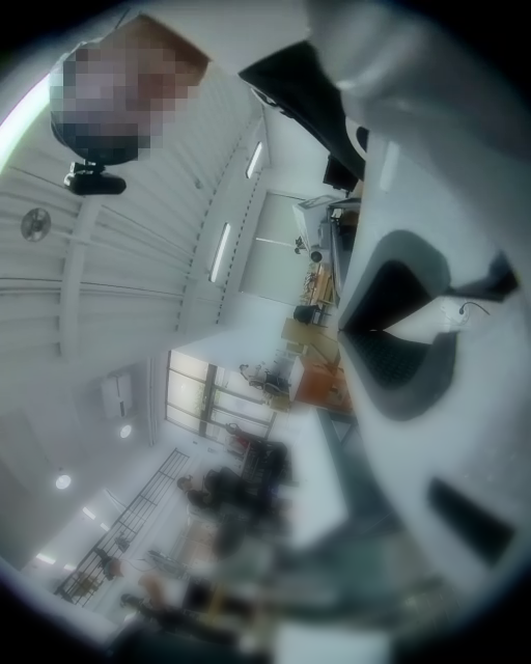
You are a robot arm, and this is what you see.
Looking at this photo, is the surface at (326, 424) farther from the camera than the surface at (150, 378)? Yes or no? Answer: no
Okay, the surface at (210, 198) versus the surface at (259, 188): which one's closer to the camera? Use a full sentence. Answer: Depth-wise, of the surface at (210, 198) and the surface at (259, 188), the nearer is the surface at (210, 198).
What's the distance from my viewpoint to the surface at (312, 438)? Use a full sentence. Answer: Seen from the camera, the surface at (312, 438) lies at a depth of 78 cm.
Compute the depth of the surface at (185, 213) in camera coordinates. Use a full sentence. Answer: Relative to the camera, the surface at (185, 213) sits at a depth of 191 cm.
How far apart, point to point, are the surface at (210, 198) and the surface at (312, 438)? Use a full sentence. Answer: As the crow flies, the surface at (210, 198) to the surface at (312, 438) is 366 cm.
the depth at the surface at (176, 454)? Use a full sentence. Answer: From the viewpoint of this photo, the surface at (176, 454) is 519 cm away.
